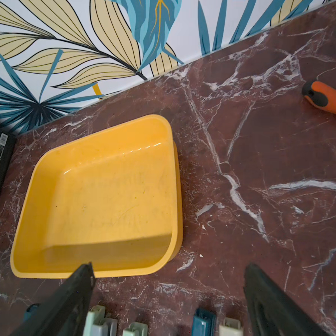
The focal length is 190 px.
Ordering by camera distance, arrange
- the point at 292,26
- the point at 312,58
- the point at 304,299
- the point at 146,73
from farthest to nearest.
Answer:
the point at 146,73, the point at 292,26, the point at 312,58, the point at 304,299

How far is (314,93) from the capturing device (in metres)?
0.295

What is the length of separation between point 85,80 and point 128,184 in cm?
33.7

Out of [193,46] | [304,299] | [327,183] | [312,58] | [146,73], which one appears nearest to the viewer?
[304,299]

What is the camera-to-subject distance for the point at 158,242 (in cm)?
33.2

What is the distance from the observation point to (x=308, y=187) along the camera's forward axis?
0.277 m

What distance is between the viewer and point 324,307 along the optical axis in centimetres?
22.8

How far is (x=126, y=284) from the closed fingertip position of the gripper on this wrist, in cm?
28.3

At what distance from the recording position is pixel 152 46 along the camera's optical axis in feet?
1.523

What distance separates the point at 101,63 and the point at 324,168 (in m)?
0.528

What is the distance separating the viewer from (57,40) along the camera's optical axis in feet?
1.454

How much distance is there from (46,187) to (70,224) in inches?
4.27

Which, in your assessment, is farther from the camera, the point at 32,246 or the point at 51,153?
the point at 51,153

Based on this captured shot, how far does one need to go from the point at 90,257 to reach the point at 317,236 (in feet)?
1.252

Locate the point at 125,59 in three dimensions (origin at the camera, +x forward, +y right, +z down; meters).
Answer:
(0.489, -0.112, -0.266)

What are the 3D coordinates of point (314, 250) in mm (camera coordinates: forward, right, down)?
(250, 191, 101)

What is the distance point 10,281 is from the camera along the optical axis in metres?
0.441

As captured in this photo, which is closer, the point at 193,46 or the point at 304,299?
the point at 304,299

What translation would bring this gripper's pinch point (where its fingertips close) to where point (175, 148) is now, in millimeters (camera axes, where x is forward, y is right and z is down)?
(224, 13, -80)

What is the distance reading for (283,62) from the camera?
36.6cm

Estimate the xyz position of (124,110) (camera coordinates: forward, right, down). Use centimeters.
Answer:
(50.2, -11.8, -14.3)

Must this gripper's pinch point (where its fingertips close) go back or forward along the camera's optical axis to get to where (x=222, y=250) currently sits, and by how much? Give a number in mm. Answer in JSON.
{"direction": "forward", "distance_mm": 196}

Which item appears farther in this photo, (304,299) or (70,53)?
(70,53)

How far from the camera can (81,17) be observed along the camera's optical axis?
1.332 ft

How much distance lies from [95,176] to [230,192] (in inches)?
12.09

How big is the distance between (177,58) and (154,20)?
0.336ft

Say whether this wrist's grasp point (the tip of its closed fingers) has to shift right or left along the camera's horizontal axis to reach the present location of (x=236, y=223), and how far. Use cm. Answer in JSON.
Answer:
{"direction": "right", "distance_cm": 10.7}
